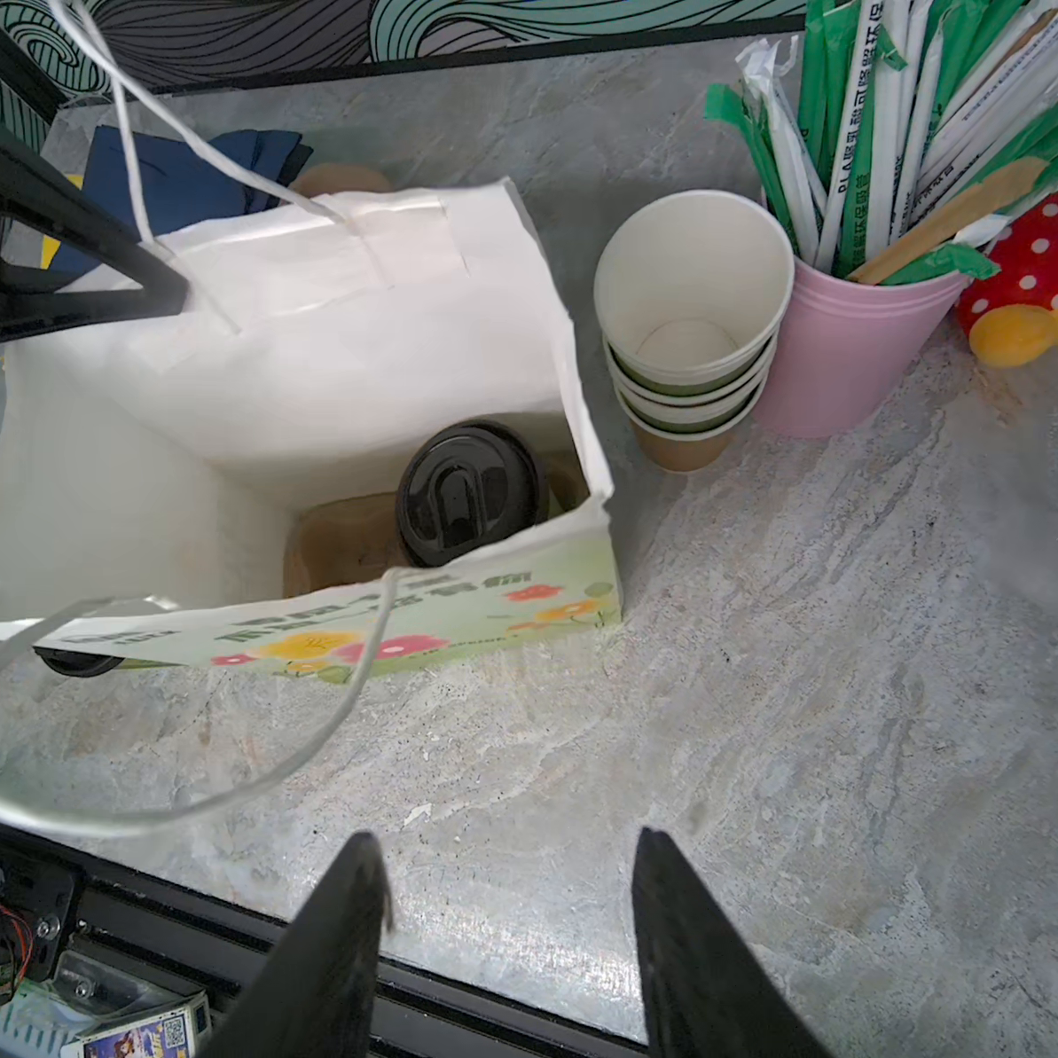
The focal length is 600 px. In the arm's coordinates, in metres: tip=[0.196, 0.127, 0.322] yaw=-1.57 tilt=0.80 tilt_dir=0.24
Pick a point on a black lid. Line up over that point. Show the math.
Black lid: at (476, 474)
Spot straight below the gripper: (617, 756)
Error right in the picture: about -0.054 m
Error up in the picture: about 0.134 m
Picture right, in the arm's axes = (cos(yaw), sin(yaw)) = (cos(-1.57), sin(-1.57)) = (0.001, -1.000)
Picture up, in the arm's axes = (-sin(yaw), cos(yaw)) = (1.000, 0.001)
Move = error right * picture right + error up * picture up = -0.054 * (0.001, -1.000) + 0.134 * (1.000, 0.001) = (0.134, 0.054) m
Target = tip + move = (0.196, 0.127) + (0.134, 0.054) = (0.330, 0.181) m
Length of the move = sqrt(0.134^2 + 0.054^2) = 0.144 m
Lined up already (within 0.02 m)? 0.144 >= 0.02, so no
